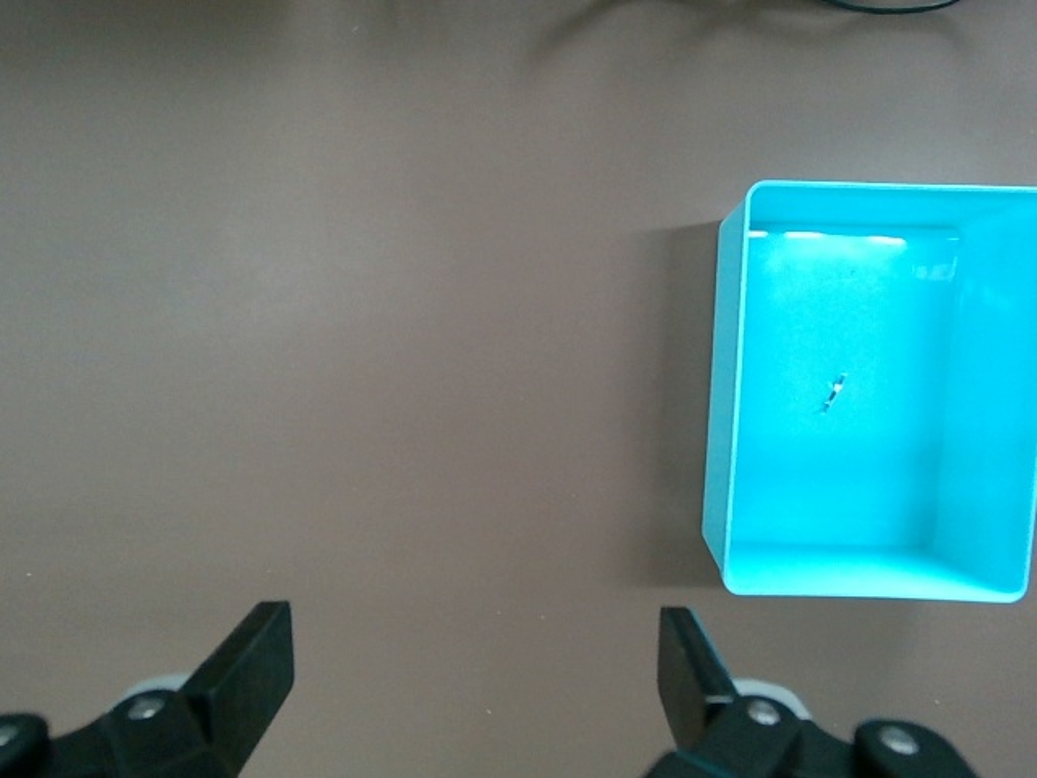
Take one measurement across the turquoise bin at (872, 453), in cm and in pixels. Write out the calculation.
True size: about 32.0 cm
Edge pixels: (867, 596), (878, 186)
Size in the image = sqrt((878 - 867)^2 + (596 - 186)^2) = 410 px
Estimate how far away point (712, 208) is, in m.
0.57
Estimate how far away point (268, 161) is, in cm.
57.3
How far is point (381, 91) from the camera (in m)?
0.57
